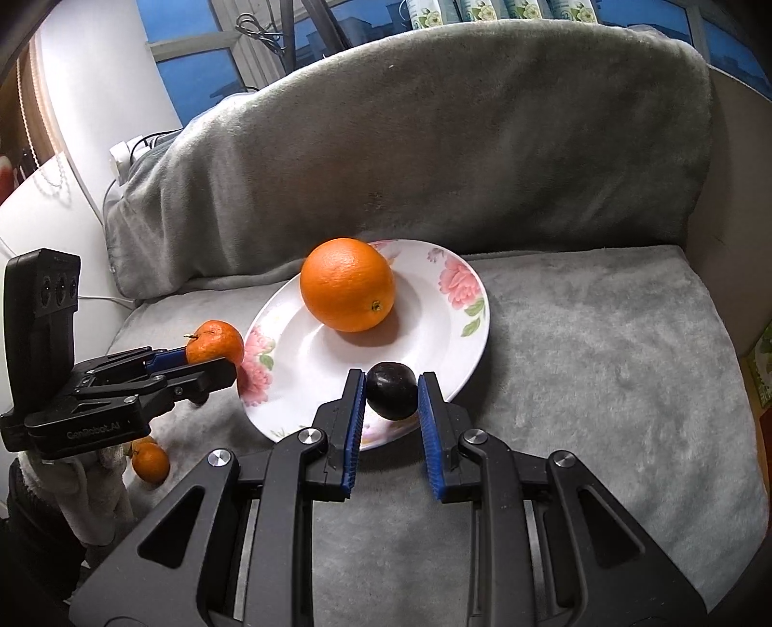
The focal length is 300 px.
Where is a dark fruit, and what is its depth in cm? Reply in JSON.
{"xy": [390, 388], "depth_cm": 11.7}
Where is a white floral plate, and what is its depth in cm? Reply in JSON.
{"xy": [296, 364], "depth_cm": 20.6}
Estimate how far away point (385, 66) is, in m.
0.153
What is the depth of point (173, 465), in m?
0.172
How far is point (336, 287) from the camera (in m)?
0.180
